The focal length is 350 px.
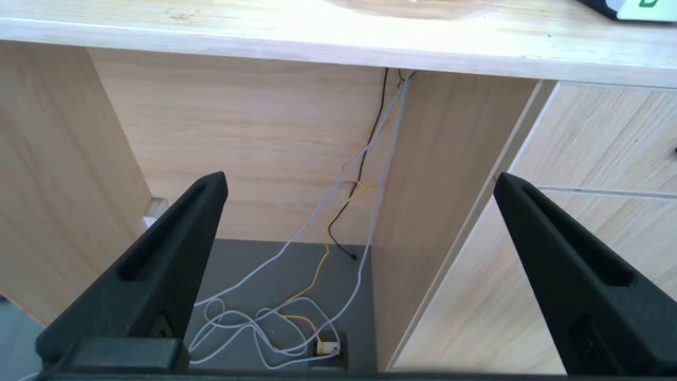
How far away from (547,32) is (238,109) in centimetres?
74.7

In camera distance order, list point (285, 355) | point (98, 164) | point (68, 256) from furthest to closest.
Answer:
point (285, 355) > point (98, 164) > point (68, 256)

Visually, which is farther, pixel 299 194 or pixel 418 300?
pixel 299 194

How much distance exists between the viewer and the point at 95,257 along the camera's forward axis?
894 mm

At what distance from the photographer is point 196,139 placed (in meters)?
1.00

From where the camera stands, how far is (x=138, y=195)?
107.0 cm

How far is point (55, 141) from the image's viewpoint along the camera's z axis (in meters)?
0.75

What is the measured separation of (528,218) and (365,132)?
0.87 m

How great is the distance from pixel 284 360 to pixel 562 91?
1018 millimetres

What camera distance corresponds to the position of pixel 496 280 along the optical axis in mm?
539

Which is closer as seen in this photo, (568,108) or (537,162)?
(568,108)

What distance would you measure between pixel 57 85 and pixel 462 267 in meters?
0.88

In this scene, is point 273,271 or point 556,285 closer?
point 556,285

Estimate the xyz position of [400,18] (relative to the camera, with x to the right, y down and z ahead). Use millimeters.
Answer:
(55, -160, 321)

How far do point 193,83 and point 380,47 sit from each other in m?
0.73

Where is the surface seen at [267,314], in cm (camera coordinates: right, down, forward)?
(-23.3, 38.3, 113.4)

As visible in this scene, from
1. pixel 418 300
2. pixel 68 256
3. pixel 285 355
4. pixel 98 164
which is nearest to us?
pixel 418 300

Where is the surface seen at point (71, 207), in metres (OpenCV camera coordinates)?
(-0.611, 0.029, 0.805)

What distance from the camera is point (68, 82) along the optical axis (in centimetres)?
77.8

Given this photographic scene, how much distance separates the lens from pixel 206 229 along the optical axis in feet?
0.36

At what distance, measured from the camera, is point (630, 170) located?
36.9cm

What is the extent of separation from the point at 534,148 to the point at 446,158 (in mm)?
205

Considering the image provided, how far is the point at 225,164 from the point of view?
1062 millimetres
